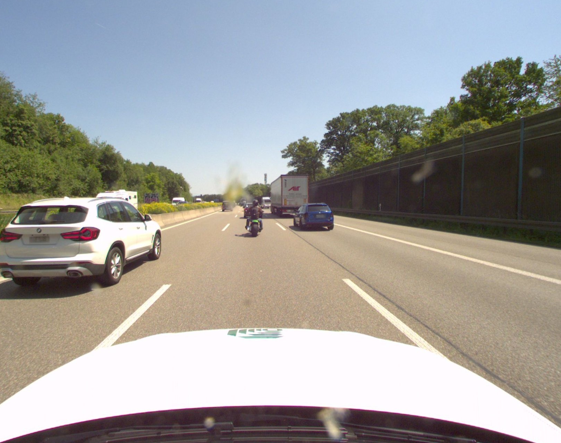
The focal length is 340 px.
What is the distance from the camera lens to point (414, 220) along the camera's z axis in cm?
2136

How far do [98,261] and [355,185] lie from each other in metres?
34.8

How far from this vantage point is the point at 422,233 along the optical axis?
53.8 ft

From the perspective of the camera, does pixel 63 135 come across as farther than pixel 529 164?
Yes

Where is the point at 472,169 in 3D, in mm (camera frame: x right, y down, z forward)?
(9973, -2777, 18715)

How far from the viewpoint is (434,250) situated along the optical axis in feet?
35.2

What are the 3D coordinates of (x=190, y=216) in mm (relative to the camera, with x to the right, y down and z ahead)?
(-9030, -541, 32756)

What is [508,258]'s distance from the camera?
9.27 m

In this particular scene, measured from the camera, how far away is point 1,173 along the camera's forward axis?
1653 inches

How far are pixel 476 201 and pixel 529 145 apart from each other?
4067mm

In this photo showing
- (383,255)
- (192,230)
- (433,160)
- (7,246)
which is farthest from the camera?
(433,160)

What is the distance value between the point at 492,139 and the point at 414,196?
26.2 ft

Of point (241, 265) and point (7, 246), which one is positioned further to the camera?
point (241, 265)

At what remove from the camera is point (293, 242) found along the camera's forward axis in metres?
12.7

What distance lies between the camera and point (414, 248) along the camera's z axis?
36.9ft

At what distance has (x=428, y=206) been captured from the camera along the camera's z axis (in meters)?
23.0

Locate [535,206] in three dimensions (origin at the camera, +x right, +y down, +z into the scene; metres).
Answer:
(10.31, -0.68, 14.85)

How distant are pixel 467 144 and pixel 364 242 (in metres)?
10.6

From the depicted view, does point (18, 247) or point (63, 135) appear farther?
point (63, 135)

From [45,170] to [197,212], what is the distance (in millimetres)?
30910

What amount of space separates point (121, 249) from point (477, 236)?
45.4 feet

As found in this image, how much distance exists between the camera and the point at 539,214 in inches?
576

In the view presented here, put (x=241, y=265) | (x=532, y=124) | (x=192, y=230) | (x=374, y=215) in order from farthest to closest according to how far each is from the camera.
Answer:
1. (x=374, y=215)
2. (x=192, y=230)
3. (x=532, y=124)
4. (x=241, y=265)
